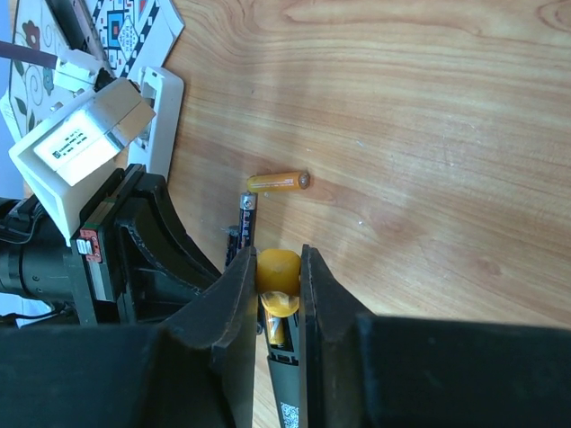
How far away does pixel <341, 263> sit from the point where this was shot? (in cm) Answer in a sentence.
The estimated depth of pixel <341, 263> from the camera is 21.5 centimeters.
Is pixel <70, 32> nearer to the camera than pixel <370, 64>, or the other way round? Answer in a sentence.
In the depth comparison of pixel <370, 64> and pixel <70, 32>, the closer one is pixel <370, 64>.
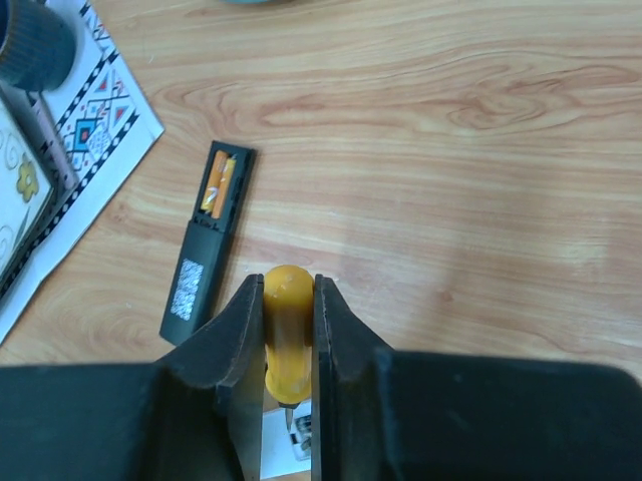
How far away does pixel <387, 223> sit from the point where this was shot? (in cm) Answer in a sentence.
The estimated depth of pixel <387, 223> from the camera is 25.3 centimeters.
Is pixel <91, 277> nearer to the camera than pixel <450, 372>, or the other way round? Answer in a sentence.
In the depth comparison of pixel <450, 372> and pixel <91, 277>, the closer one is pixel <450, 372>.
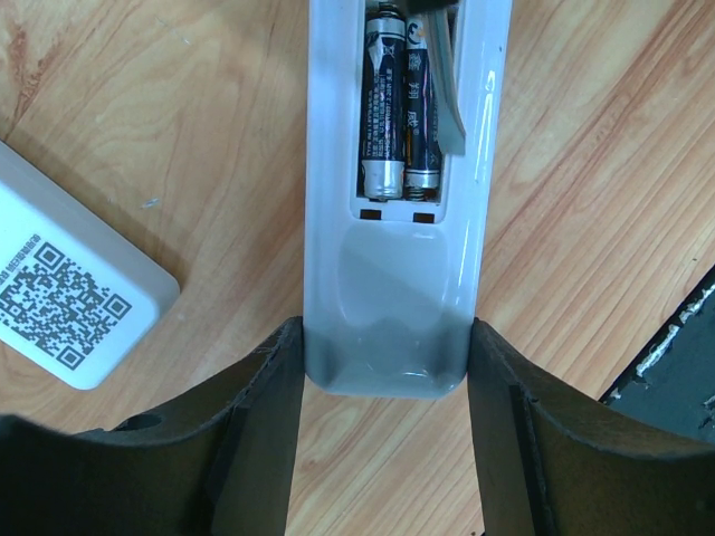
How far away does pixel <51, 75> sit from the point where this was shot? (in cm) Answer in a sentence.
The estimated depth of pixel <51, 75> from the camera is 13.2 centimeters.
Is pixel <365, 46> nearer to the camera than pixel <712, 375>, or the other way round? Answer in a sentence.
In the depth comparison of pixel <712, 375> and pixel <365, 46>, the closer one is pixel <365, 46>.
